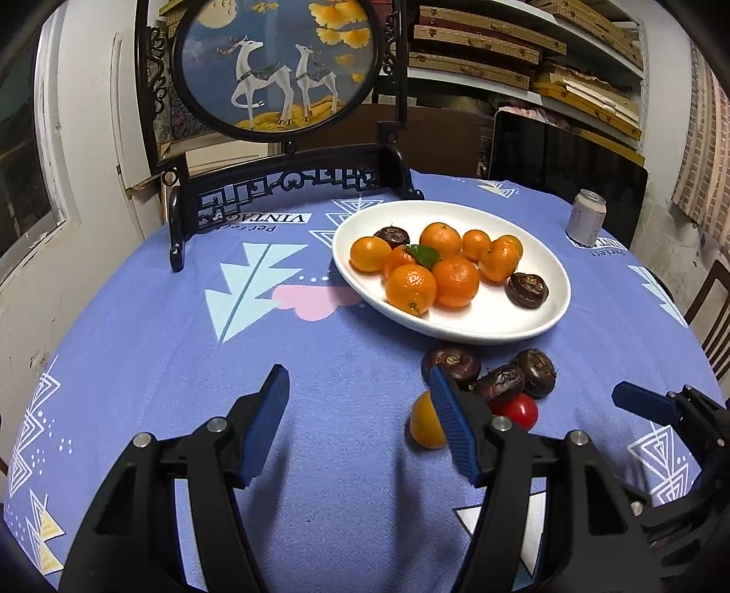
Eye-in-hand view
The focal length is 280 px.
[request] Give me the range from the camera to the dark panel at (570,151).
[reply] around 0.804 meters
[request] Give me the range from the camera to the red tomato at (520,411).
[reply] around 0.148 meters
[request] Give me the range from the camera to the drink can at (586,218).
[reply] around 0.346 meters
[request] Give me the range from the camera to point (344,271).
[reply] around 0.229 meters
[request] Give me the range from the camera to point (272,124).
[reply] around 0.322 meters
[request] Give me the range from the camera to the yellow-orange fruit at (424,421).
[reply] around 0.144 meters
